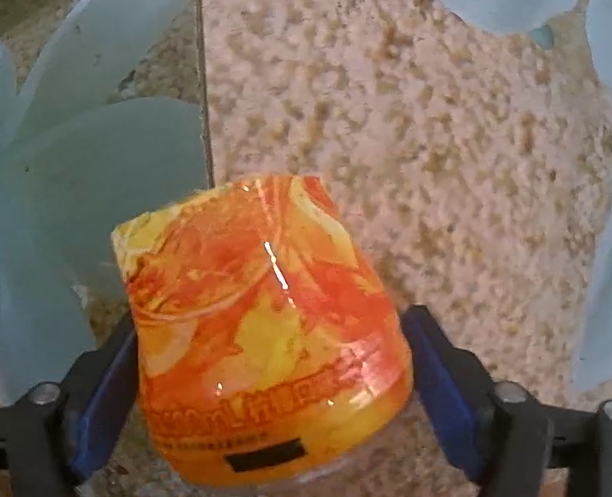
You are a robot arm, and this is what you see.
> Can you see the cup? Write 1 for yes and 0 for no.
1
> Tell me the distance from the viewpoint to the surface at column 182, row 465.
7.1 centimeters.
